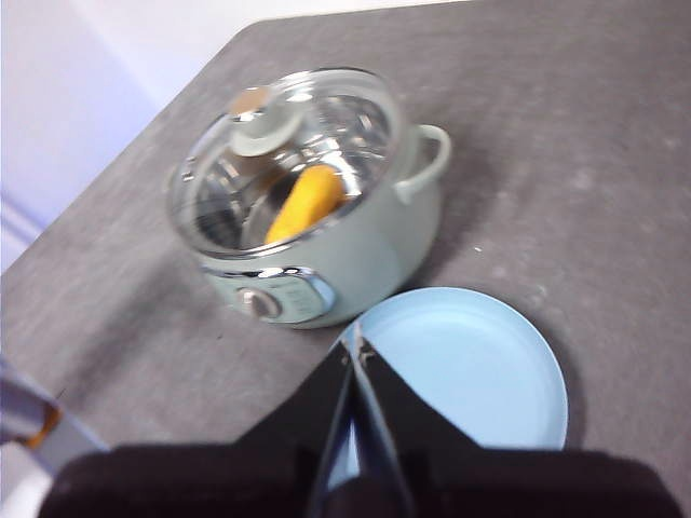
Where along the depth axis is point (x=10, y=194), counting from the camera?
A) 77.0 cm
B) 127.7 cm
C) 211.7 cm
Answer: B
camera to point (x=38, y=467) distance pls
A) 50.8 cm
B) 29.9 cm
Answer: A
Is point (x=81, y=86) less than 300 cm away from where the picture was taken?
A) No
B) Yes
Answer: B
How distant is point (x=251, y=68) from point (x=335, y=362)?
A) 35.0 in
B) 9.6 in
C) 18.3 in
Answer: A
